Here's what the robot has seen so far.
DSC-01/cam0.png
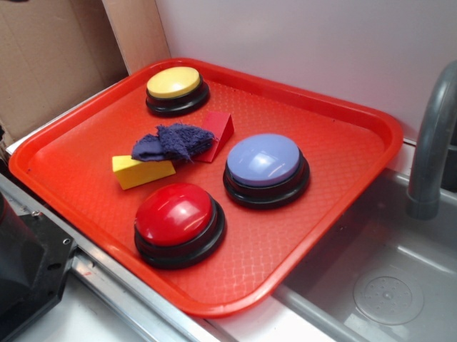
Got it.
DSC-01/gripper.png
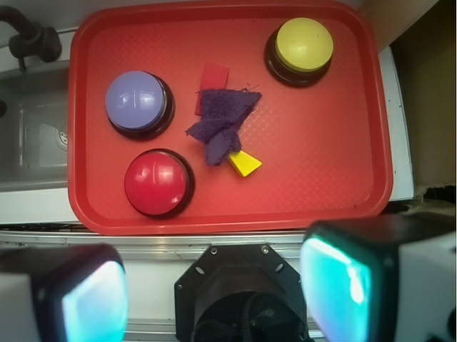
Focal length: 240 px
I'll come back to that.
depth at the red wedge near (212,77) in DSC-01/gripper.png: 28.7 centimeters.
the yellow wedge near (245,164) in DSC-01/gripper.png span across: 2.3 centimeters.
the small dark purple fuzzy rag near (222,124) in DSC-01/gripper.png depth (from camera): 25.2 centimeters.
